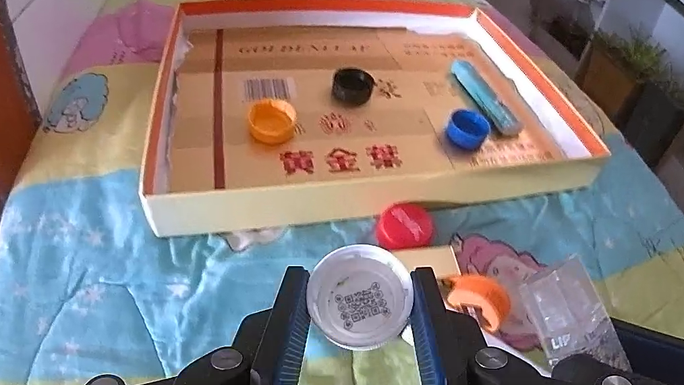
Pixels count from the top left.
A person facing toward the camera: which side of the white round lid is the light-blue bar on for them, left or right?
Left
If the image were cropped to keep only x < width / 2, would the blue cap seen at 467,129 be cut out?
Yes
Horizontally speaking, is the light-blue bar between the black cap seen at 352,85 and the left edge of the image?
No
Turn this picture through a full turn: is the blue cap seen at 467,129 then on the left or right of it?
Right
